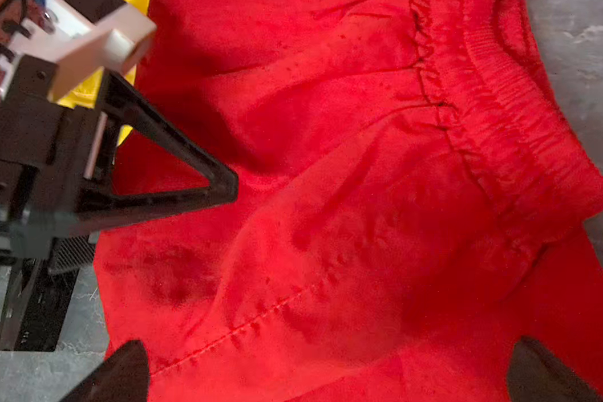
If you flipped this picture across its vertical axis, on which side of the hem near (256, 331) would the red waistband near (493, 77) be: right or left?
Left
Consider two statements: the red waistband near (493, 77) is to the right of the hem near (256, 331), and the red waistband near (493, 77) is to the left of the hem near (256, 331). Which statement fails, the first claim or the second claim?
The second claim
